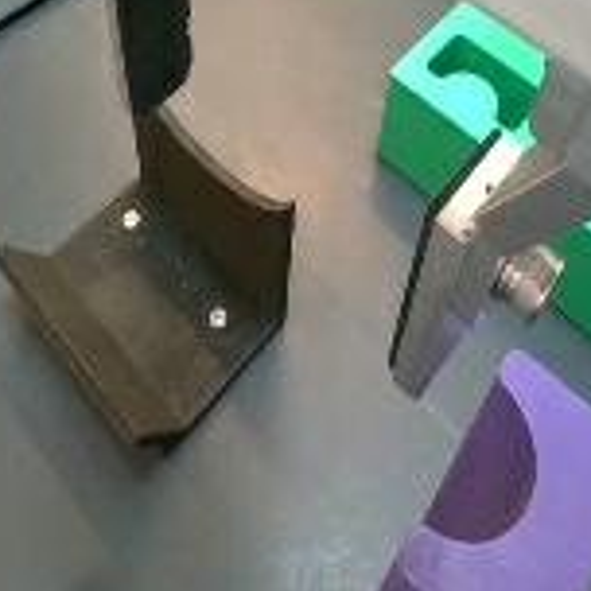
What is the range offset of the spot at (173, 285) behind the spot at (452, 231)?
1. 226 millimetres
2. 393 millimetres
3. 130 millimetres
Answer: 1
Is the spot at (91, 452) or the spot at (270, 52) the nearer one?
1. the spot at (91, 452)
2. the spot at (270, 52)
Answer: 1
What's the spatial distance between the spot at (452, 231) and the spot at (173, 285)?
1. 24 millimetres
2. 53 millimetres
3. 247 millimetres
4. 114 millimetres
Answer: 3
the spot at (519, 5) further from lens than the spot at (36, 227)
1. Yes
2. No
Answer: 2
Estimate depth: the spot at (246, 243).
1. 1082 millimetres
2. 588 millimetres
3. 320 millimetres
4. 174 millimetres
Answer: 3
